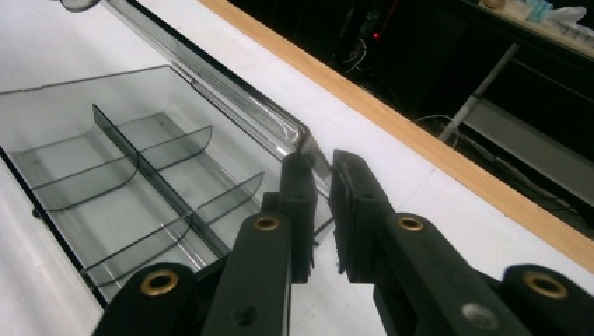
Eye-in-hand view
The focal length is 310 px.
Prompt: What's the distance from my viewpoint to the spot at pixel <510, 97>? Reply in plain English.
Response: From the lens, the spot at pixel <510, 97> is about 1311mm away.

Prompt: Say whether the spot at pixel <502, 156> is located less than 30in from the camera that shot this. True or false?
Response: False.

